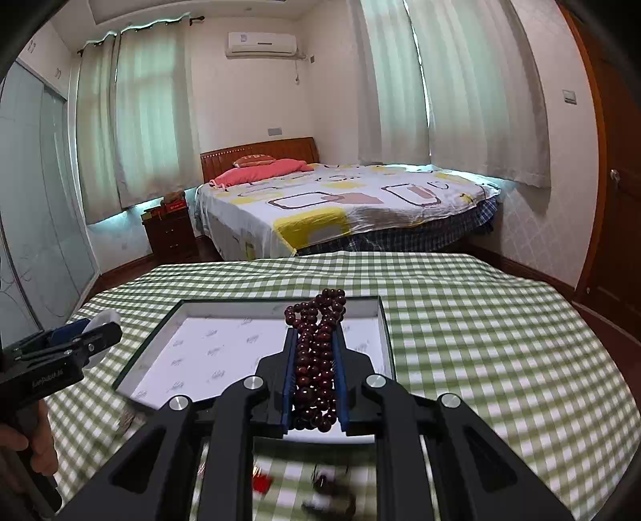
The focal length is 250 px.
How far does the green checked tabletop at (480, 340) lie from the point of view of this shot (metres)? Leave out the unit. 0.265
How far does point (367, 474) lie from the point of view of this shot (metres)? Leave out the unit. 0.154
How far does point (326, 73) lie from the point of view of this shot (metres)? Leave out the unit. 2.037
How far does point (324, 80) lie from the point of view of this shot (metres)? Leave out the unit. 2.110
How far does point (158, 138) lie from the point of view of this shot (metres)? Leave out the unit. 1.789
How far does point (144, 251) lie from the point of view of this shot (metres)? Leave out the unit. 2.140
